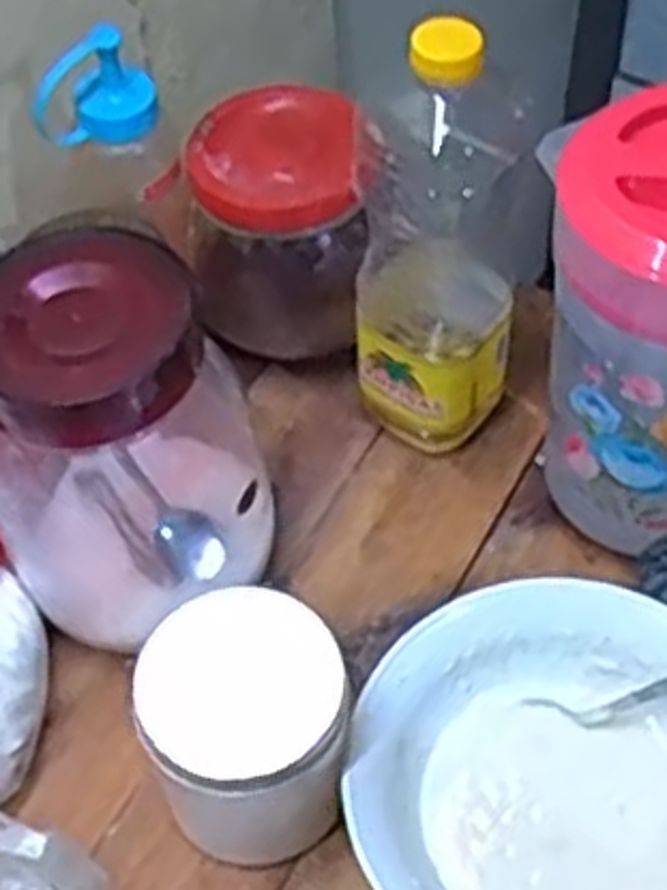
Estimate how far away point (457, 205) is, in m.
0.63
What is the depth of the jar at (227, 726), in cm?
58.6
